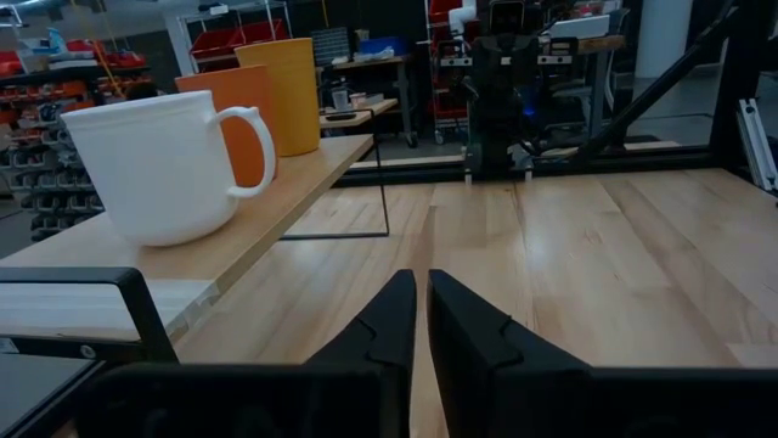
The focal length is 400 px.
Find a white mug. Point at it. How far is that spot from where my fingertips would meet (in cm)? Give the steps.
Where the fingertips would meet: at (428, 291), depth ≈ 11.0 cm
White mug: at (150, 140), depth ≈ 22.5 cm
Ahead = object depth - fingertip depth = 22.5 - 11.0 = 11.5 cm
Right of the fingertips ≈ -14.9 cm
Down from the fingertips ≈ -6.6 cm
Total distance = √(ahead² + right² + down²) = √(11.5² + (-14.9)² + (-6.6)²) = 19.9 cm
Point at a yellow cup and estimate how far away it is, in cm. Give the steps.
Position in the image: (285, 55)
Edge pixels: (272, 41), (289, 154)
Apparent span = √((289 - 272)² + (154 - 41)²) = 114 px
Real span ≈ 12.0 cm
Distance = focal length · real span / apparent span = 400 · 12.0 / 114 = 42.1 cm
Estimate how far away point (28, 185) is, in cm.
273.5
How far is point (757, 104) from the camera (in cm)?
58.1
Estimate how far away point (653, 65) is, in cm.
412.6
